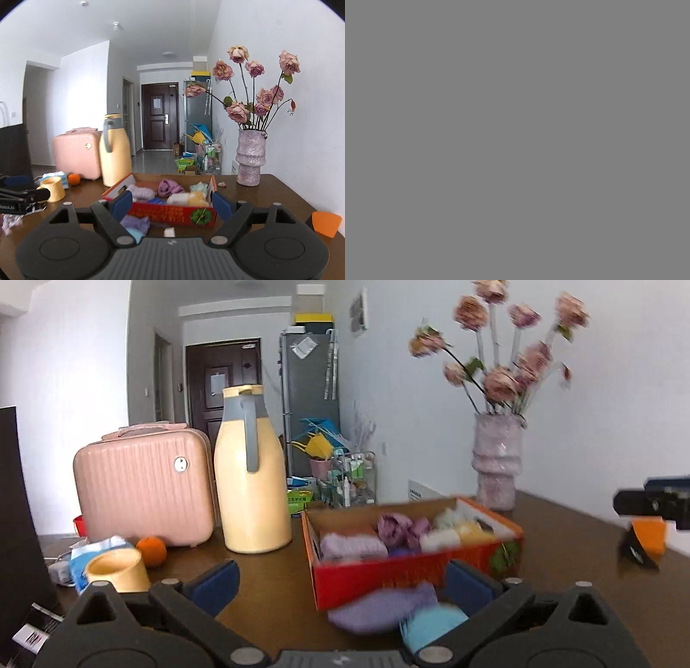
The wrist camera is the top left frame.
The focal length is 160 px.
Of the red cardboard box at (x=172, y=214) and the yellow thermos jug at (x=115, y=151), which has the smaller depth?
The nearer one is the red cardboard box.

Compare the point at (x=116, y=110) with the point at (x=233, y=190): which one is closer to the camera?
The point at (x=233, y=190) sits closer.

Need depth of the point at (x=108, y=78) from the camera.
265.6 centimetres from the camera.

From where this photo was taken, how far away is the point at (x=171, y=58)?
Approximately 374.4 centimetres.

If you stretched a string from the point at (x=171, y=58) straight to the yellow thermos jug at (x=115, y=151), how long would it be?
Just about 403.2 centimetres.

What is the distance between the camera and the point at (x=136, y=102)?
Looks like 447.1 centimetres.

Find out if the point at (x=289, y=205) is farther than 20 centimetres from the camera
yes

